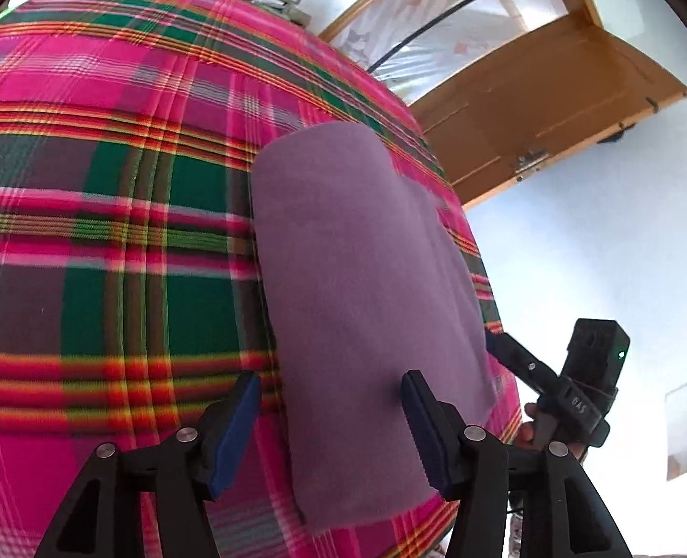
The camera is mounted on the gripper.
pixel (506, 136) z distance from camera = 43 inches.
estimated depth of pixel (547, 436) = 8 inches.
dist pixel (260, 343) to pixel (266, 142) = 6 inches.
